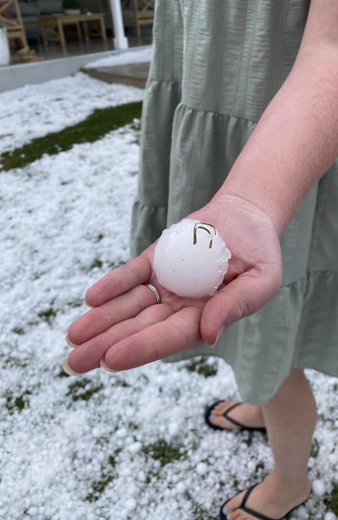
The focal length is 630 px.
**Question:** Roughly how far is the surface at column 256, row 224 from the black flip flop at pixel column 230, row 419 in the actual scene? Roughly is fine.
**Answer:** about 57 centimetres

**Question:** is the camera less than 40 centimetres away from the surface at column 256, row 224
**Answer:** nope

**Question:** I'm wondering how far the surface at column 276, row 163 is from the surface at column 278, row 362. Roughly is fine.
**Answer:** about 31 centimetres

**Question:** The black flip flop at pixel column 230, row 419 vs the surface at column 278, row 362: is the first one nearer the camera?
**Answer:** nope

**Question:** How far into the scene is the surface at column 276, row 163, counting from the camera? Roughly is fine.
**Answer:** about 84 centimetres

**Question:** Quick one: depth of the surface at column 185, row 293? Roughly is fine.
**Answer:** about 86 centimetres

